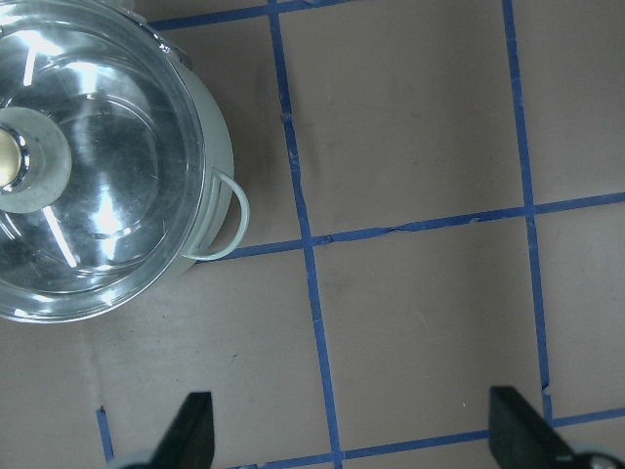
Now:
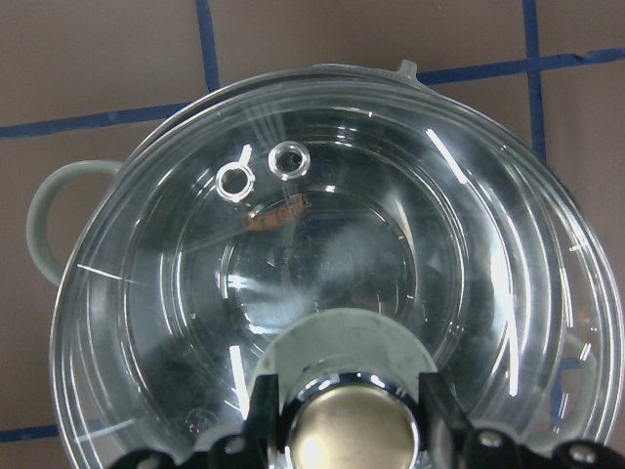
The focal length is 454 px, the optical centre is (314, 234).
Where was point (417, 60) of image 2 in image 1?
[184, 7]
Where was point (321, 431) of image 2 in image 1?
out of view
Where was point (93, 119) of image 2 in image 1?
out of view
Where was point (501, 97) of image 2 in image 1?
[249, 34]
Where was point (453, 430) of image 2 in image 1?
on the gripper
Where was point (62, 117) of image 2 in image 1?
out of view
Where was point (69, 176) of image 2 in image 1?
out of view
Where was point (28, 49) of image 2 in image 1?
out of view
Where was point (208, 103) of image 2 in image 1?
out of view
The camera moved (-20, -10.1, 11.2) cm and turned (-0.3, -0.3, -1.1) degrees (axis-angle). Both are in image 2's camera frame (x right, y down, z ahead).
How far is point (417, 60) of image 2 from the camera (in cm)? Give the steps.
Same point in image 1: (184, 7)
Lens distortion: small
With the camera's turn undone = (184, 7) rotated by (0.3, 0.3, 1.1) degrees = (191, 2)
Parallax in x = 191 − 417 = -226 px
Pixels from centre = 191 − 314 = -123 px
Depth = (focal length × move right − pixels from centre × move ahead) / parallax = (454 × (-20) − (-123) × 11.2) / (-226) = (-9080 − (-1377.6)) / (-226) = -7702.4 / (-226) = 34.1 cm
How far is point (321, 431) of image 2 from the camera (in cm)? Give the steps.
Same point in image 1: out of view, so can't triangulate
Estimated depth ≈ 13.8 cm
